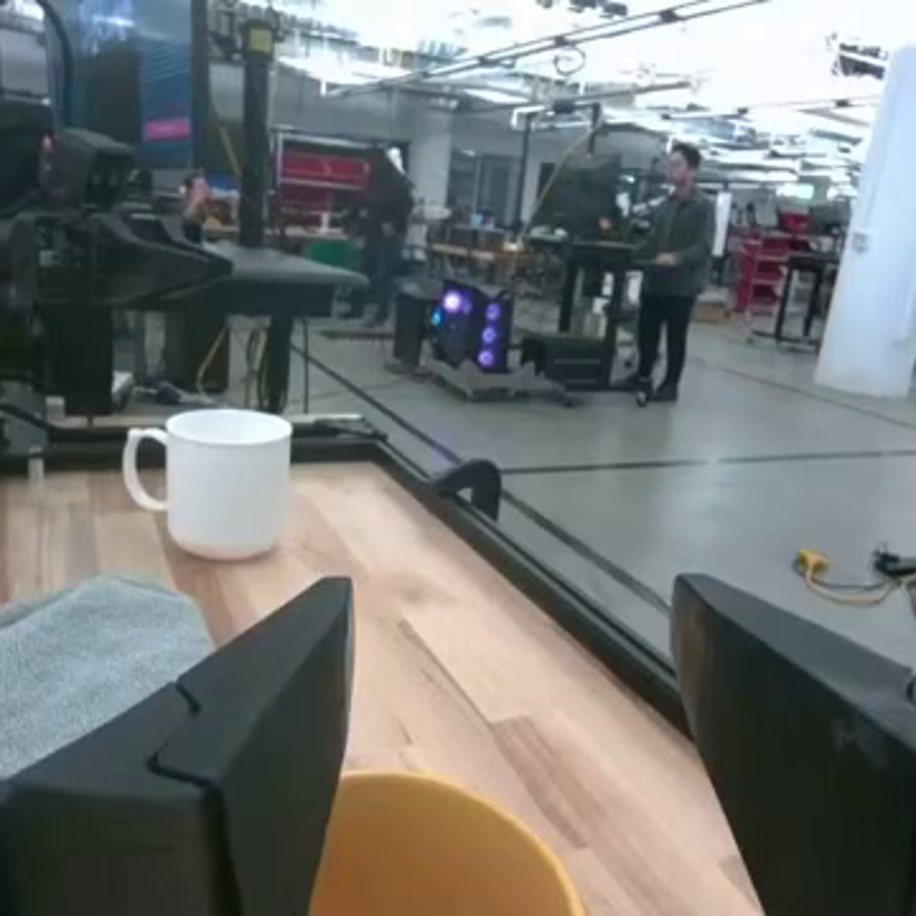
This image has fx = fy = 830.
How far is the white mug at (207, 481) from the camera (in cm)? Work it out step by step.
Actual size ≈ 10.3 cm
Edge pixels: (207, 410), (207, 555)
Size in pixels = 555 − 410 = 145 px
Depth = focal length × actual size ÷ size in pixels = 830 × 10.3 ÷ 145 = 59.0 cm
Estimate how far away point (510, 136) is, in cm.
574.4
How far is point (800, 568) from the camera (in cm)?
305.5
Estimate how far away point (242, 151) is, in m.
1.520
